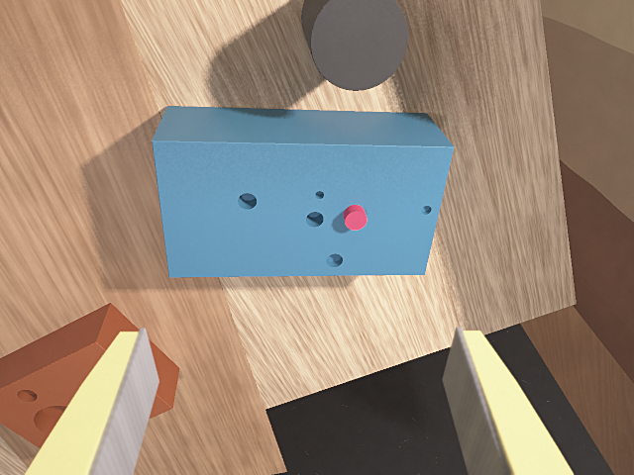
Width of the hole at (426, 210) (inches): 0.3
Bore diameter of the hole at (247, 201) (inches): 0.5
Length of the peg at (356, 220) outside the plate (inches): 0.4
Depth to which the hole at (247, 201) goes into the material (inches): 0.5
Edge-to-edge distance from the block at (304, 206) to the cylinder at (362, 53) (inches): 1.6
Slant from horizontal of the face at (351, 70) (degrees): 0
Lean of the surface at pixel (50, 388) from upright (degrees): 90
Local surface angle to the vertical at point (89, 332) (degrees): 0
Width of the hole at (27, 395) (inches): 0.7
